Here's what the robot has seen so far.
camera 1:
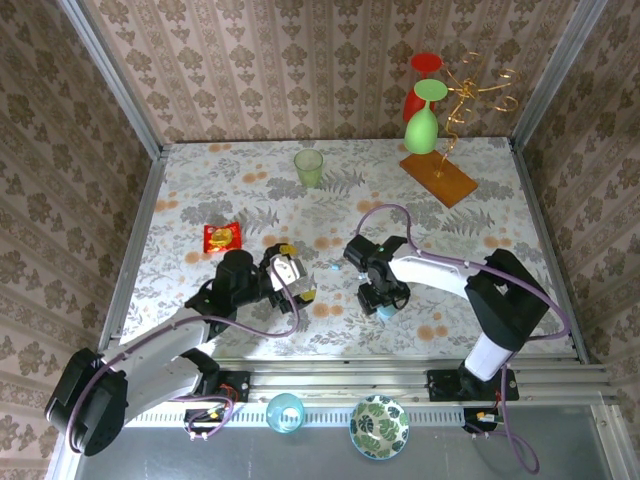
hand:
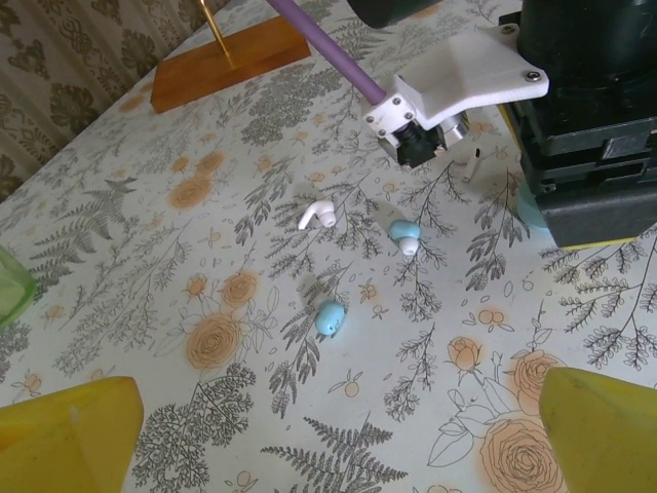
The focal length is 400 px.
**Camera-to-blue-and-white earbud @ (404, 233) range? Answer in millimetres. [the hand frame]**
270

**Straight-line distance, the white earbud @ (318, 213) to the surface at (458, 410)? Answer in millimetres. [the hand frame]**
167

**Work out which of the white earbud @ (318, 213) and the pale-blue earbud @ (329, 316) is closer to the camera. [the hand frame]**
pale-blue earbud

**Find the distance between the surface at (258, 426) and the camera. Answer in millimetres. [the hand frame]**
226

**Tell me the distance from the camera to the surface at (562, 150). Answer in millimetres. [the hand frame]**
155

